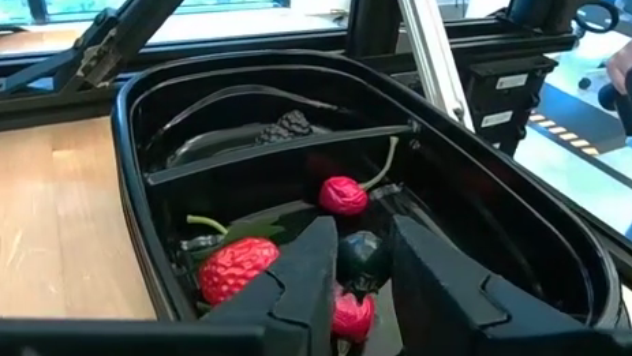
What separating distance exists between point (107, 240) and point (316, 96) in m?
0.147

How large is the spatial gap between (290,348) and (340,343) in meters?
0.111

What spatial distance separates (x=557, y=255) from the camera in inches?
6.68

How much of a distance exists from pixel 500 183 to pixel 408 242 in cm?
12.6

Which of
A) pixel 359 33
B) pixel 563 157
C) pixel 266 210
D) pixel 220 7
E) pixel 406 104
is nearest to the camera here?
pixel 266 210

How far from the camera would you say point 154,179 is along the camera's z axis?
0.184 m

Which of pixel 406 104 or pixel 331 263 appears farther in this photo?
pixel 406 104

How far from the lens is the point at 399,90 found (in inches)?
9.82

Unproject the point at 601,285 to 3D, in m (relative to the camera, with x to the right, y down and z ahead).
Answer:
(0.095, 0.036, 0.146)

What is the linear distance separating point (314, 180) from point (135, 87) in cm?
10.1

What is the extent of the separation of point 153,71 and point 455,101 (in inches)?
7.97

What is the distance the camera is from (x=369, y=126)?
0.888ft

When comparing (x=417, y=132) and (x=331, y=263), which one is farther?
(x=417, y=132)

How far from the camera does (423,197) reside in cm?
23.4

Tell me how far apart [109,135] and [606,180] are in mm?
1911

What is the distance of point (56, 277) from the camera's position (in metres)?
0.187

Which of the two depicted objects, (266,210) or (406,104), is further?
(406,104)

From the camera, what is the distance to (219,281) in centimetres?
15.6

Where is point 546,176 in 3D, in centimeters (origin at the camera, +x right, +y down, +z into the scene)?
(89.3, -0.6, 168.8)

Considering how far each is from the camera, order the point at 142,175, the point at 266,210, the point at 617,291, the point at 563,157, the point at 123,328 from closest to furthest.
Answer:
the point at 123,328, the point at 617,291, the point at 142,175, the point at 266,210, the point at 563,157

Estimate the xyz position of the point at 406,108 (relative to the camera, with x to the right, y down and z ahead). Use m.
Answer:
(0.050, -0.039, 0.245)

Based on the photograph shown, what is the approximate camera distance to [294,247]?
0.282 ft

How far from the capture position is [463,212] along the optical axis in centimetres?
21.2
